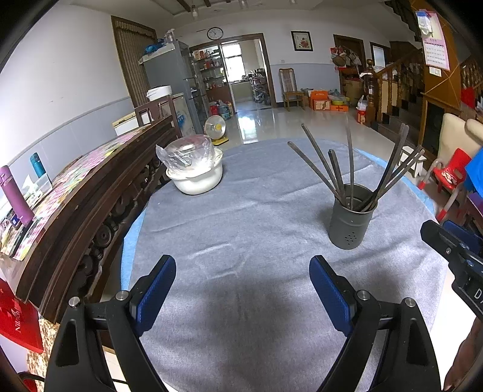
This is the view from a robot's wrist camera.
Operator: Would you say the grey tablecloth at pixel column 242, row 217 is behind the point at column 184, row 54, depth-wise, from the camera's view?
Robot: No
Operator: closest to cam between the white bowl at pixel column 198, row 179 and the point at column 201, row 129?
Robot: The white bowl at pixel column 198, row 179
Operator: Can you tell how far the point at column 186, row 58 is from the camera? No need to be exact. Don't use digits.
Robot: Two hundred twenty centimetres
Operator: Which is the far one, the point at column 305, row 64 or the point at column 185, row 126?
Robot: The point at column 305, row 64
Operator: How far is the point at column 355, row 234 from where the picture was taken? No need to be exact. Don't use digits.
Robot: Twenty-eight centimetres
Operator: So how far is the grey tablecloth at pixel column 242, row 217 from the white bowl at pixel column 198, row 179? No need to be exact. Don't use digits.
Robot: Seventeen centimetres
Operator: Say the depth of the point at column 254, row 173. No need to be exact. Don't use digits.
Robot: Fifty-eight centimetres
